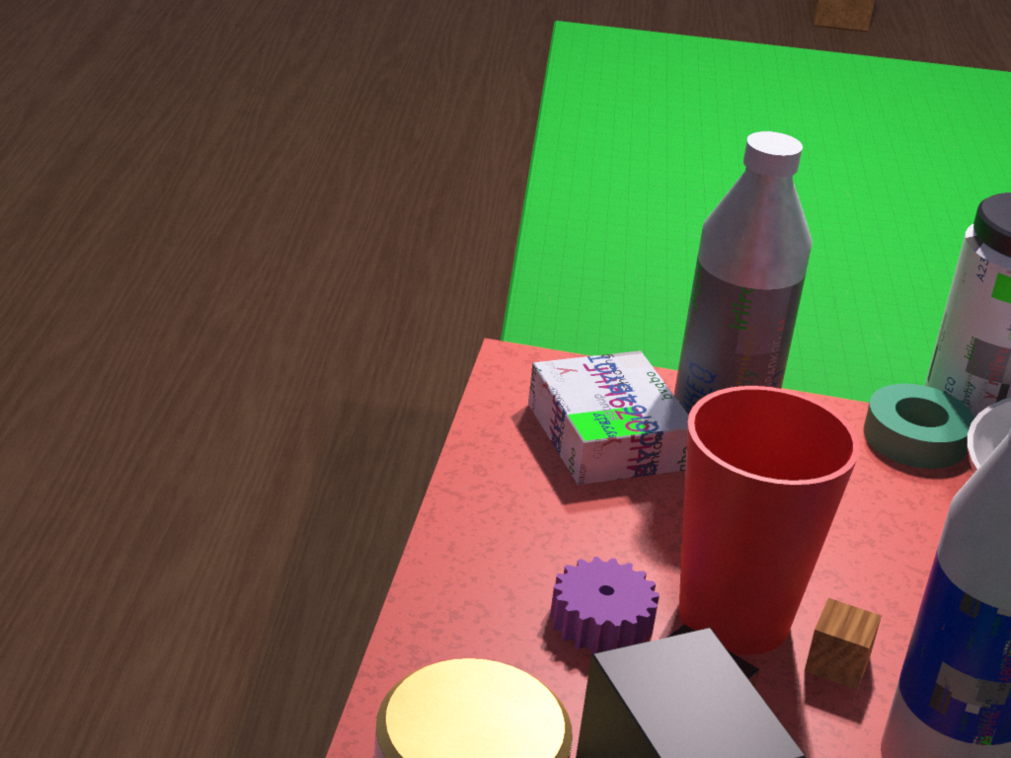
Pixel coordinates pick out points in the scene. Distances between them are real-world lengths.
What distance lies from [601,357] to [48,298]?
1.707m

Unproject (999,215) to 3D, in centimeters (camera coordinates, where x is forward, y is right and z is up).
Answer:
(94.1, 28.7, 9.5)

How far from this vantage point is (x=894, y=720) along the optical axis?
0.734 m

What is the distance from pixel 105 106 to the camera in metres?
3.101

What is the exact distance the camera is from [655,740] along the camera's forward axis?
0.616 metres

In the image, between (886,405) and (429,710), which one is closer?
(429,710)

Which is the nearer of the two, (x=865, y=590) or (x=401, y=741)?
(x=401, y=741)

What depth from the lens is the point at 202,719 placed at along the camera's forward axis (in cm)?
177.5

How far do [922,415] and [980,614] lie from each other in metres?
0.329

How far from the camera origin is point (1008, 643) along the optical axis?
67.2 centimetres

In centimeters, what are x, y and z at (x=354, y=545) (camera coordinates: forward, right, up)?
(205.1, -19.1, -21.1)

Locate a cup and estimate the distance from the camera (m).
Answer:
(754, 517), 0.742 m

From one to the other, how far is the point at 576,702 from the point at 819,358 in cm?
37.4

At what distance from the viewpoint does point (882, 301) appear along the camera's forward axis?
1.123m

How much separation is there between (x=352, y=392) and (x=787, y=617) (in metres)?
1.595

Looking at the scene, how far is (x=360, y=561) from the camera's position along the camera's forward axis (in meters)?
2.025

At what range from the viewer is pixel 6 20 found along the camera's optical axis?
3.423 m

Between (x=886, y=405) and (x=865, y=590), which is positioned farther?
(x=886, y=405)
